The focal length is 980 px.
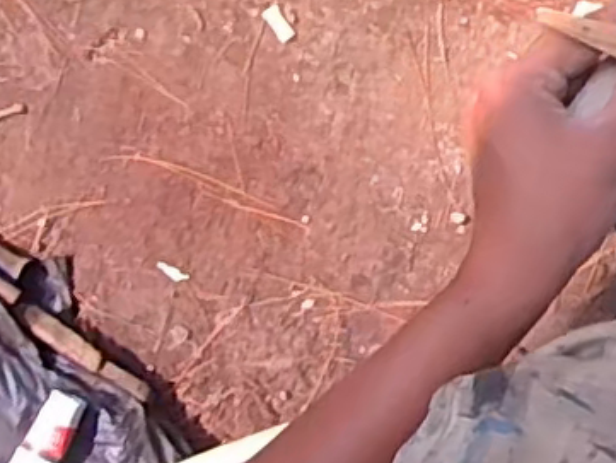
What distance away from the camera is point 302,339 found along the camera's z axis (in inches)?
27.70

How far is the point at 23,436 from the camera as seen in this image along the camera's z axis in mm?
679

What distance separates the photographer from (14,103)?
2.349 ft

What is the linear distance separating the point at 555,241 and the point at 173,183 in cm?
34.3

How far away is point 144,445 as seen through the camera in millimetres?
683

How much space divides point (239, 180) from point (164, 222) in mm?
62

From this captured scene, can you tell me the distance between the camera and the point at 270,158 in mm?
690

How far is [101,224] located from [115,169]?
4.0cm

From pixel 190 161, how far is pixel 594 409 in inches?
17.40

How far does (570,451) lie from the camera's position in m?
0.304

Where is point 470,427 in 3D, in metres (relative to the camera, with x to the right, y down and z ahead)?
(0.056, 0.067, 0.335)

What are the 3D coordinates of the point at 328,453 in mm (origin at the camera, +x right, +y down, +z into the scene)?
(10, 100, 447)

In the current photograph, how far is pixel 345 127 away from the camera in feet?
2.221

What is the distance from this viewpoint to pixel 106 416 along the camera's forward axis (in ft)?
2.241

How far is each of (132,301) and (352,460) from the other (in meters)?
0.312

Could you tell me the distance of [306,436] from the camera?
45.0 centimetres

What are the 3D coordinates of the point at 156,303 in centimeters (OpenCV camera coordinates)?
(-10.8, 5.1, 71.5)
